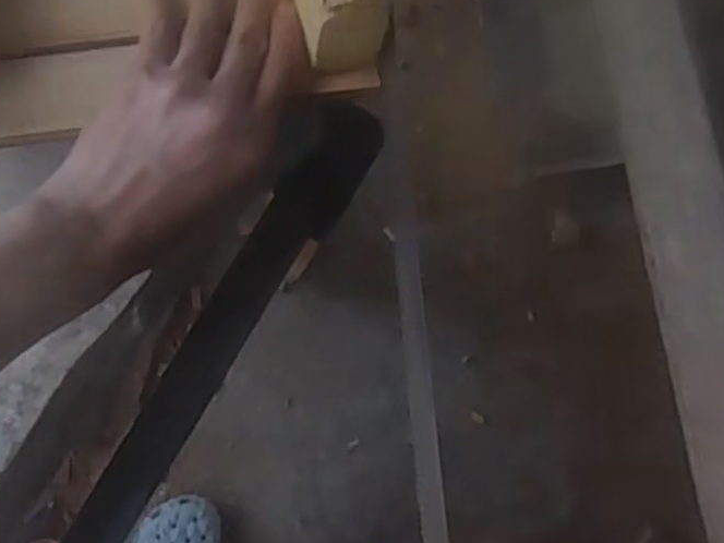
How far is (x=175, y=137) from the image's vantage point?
350 mm

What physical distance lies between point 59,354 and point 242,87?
17.3 cm

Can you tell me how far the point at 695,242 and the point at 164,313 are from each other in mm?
300

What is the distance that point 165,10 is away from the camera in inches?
15.94

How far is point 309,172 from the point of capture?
527 millimetres

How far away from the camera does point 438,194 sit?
3.962 feet

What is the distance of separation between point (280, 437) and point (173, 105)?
0.855 metres

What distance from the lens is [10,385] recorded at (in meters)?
0.411

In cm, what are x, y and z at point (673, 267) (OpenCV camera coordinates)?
(8.0, -0.1, 23.9)

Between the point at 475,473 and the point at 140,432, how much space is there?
80.5cm

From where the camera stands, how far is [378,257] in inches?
46.51

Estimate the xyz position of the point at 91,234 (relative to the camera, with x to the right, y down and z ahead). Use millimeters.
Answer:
(-121, -16, 348)

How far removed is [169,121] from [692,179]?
8.24 inches

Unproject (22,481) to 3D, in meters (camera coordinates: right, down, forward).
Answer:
(-0.187, 0.115, 0.427)

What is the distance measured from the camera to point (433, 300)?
122.0cm

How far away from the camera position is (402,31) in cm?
123.9

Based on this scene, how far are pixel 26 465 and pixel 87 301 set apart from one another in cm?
13.2

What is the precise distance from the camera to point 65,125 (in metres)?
0.398
